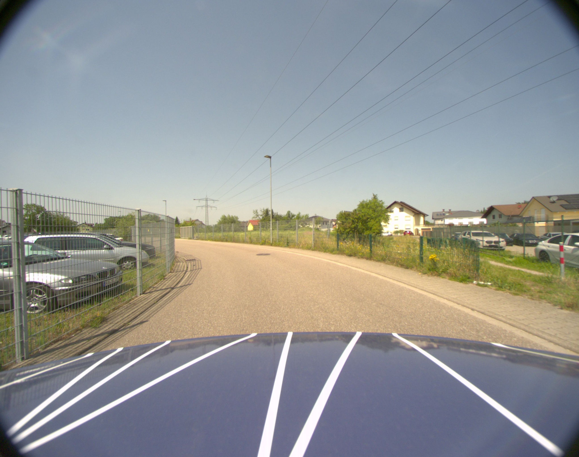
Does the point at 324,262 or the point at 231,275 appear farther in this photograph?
the point at 324,262

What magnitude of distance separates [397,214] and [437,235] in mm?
34869

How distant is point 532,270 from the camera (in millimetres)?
8093

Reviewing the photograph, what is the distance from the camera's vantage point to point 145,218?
547 centimetres

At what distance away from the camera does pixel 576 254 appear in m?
7.16

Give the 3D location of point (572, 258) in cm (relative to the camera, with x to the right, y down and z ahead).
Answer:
(1012, 101, 731)

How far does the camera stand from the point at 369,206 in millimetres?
36439

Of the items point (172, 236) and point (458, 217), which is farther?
point (458, 217)

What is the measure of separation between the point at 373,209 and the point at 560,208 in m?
27.1

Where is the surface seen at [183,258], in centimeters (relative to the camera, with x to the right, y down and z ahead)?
(-634, 167, 1204)

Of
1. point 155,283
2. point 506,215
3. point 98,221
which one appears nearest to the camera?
point 98,221

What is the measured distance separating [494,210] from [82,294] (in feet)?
272

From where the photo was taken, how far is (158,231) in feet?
21.1

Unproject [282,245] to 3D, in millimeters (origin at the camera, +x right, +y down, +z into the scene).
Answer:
(-654, 1170, 16233)

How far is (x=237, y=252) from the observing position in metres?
14.1

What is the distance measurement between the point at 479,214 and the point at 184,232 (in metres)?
99.1

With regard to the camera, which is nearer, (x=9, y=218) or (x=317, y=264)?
(x=9, y=218)

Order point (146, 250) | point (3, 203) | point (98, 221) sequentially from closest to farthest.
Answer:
point (3, 203) → point (98, 221) → point (146, 250)

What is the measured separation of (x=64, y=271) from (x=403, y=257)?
943cm

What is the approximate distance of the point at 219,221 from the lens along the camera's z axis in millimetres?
78628

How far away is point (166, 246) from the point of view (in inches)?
284

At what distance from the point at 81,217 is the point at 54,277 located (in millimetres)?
994

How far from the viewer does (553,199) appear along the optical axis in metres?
32.4
